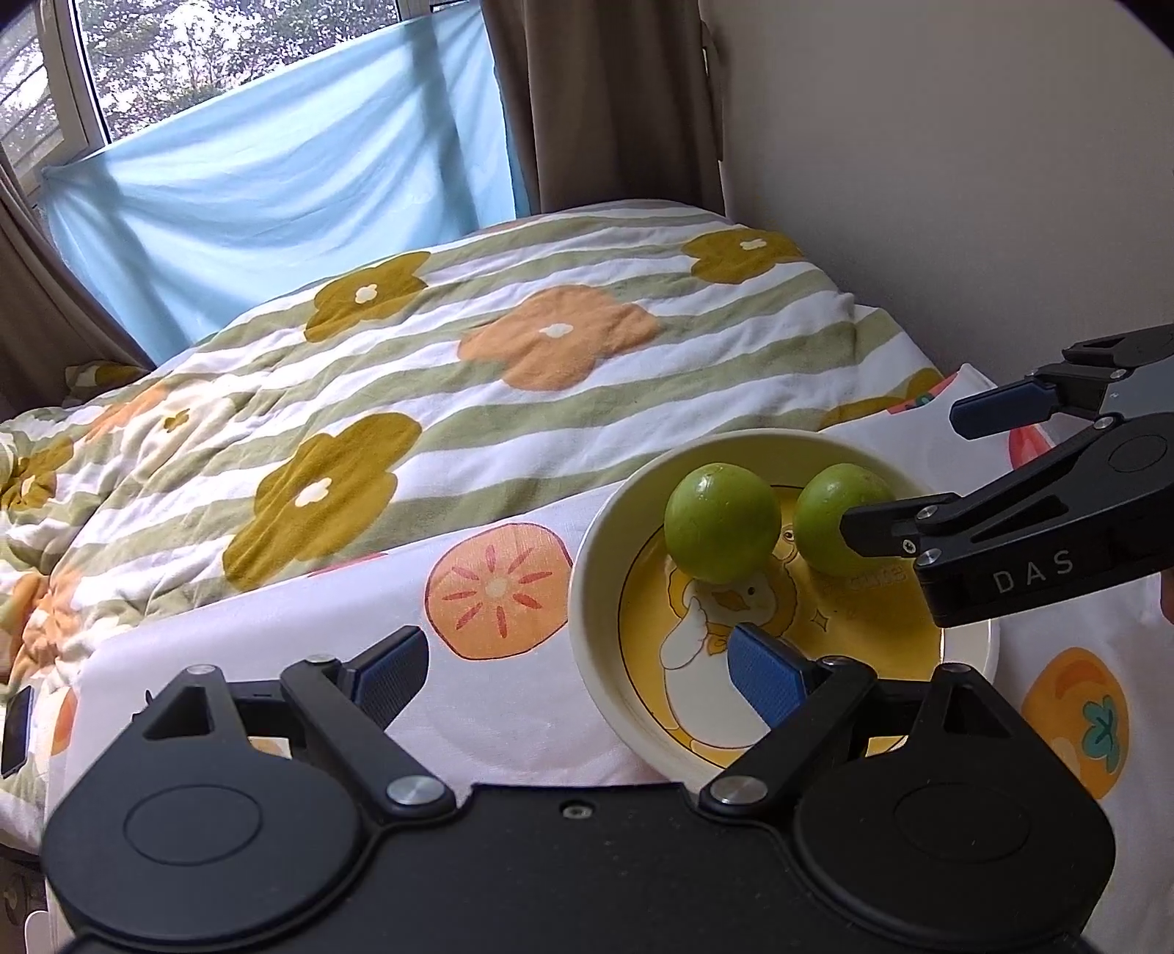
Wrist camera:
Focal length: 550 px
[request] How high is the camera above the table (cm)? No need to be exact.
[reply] Around 23 centimetres
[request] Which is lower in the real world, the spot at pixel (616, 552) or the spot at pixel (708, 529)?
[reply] The spot at pixel (616, 552)
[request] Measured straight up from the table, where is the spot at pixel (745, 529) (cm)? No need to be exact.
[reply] Around 4 centimetres
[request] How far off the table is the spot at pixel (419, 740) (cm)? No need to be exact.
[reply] Around 0 centimetres
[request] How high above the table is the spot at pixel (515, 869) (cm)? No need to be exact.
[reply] Around 17 centimetres
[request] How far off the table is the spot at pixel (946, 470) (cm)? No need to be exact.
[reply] Around 0 centimetres
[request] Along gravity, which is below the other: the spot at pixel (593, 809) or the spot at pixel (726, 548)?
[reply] The spot at pixel (726, 548)
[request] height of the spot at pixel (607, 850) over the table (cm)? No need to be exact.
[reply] Around 17 centimetres
